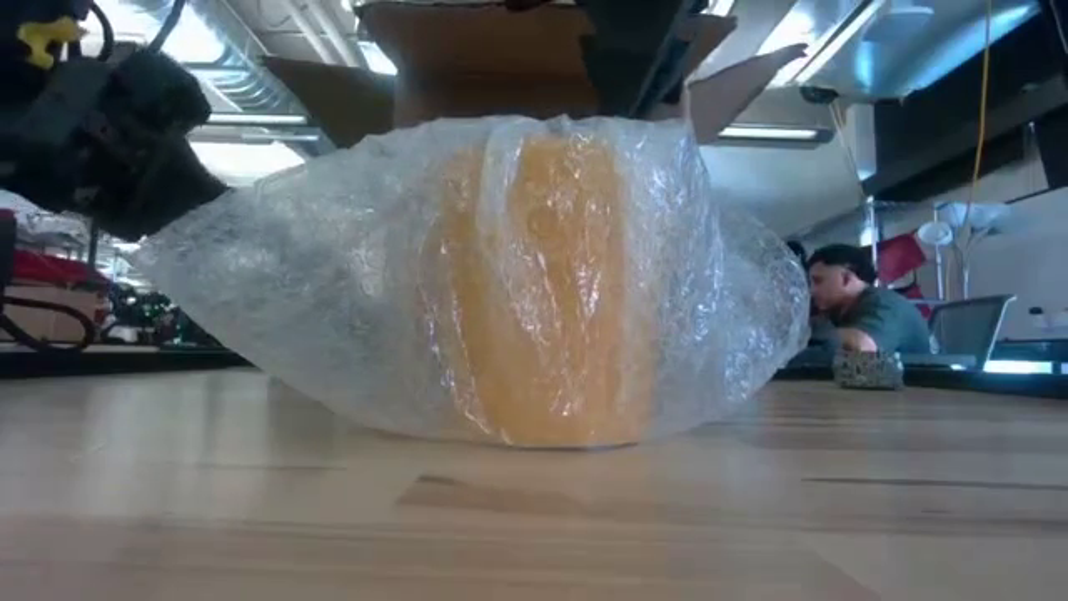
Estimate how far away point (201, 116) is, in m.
0.379
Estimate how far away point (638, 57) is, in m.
0.244
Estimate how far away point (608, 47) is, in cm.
24.7
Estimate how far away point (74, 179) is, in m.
0.257
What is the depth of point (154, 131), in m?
0.351
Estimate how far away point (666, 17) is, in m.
0.239
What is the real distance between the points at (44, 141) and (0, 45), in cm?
11.5
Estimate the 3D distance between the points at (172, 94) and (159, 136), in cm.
3.2
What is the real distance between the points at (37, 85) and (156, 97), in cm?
10.8
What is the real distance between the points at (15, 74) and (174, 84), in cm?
8.4
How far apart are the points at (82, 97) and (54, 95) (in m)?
0.011
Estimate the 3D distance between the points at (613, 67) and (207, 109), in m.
0.295
